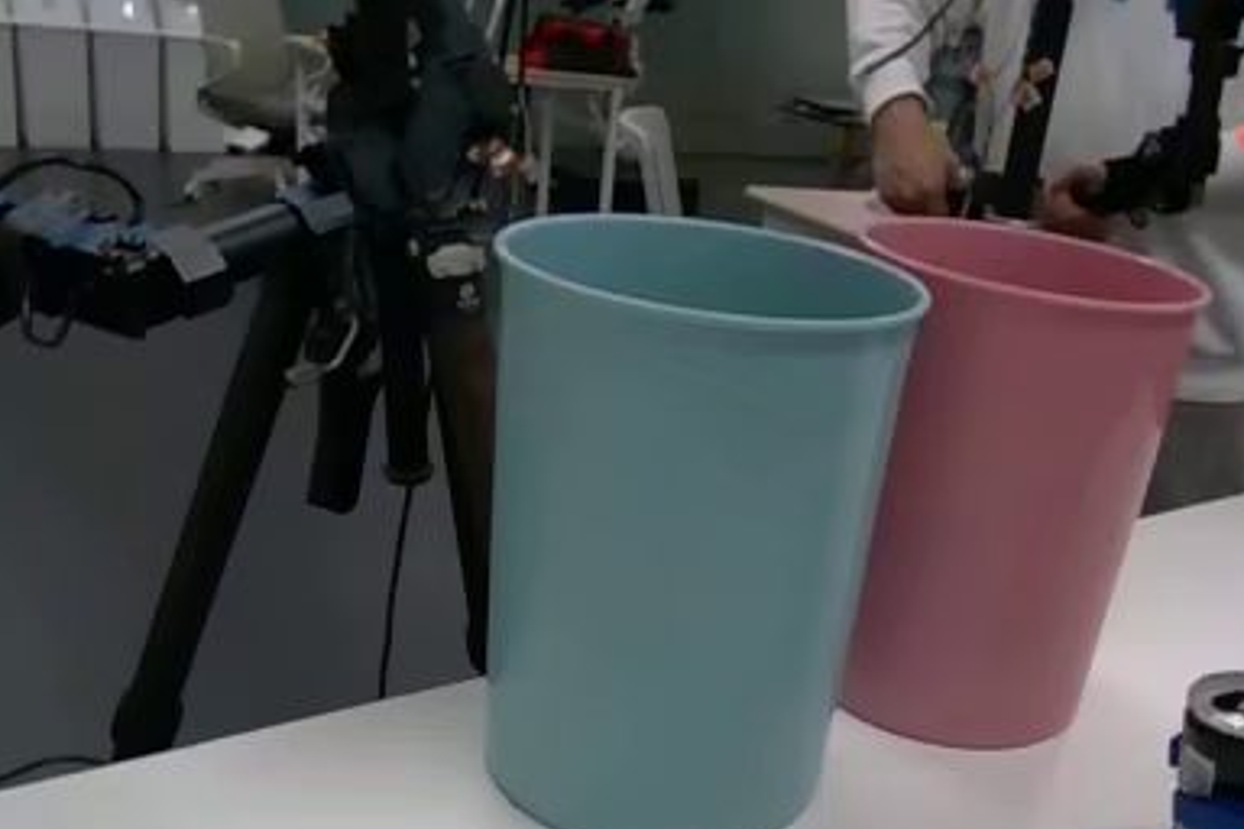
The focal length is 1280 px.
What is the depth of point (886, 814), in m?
0.52
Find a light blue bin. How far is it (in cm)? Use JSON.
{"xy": [688, 477], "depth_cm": 39.9}
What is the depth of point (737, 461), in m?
0.40
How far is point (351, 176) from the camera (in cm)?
56.8
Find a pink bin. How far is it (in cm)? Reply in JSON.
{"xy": [1028, 425], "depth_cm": 50.5}
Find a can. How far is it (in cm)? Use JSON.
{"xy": [1235, 736], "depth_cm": 41.6}
